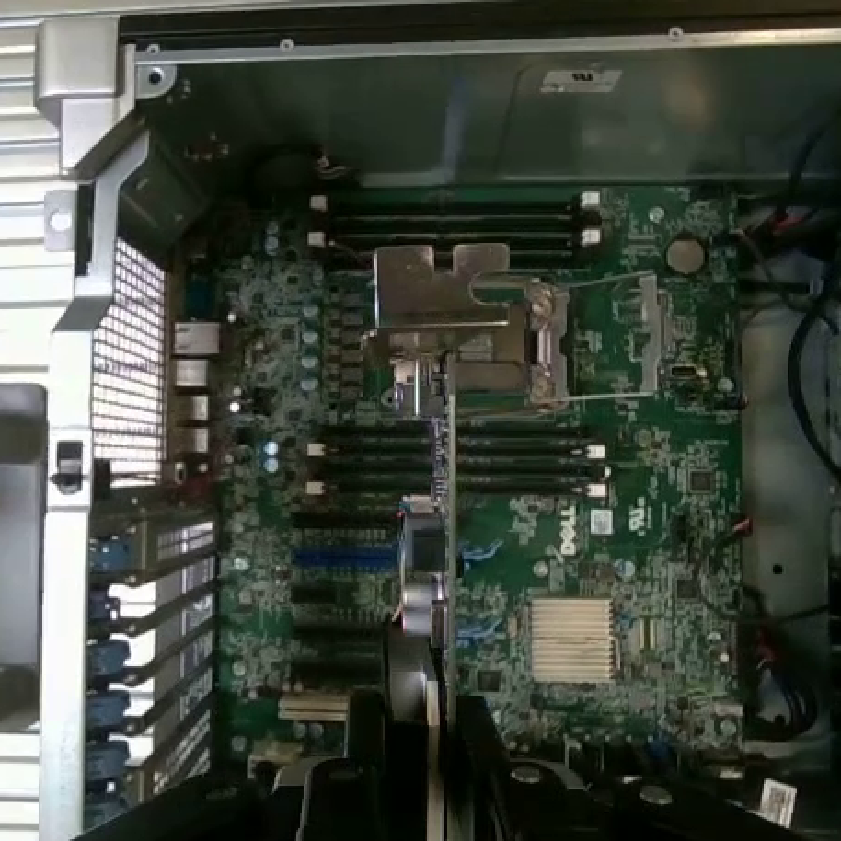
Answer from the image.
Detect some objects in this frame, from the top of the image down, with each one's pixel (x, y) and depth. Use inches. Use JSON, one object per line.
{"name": "green motherboard", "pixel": [597, 578], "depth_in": 15.4}
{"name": "silver heatsink", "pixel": [571, 639], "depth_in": 15.3}

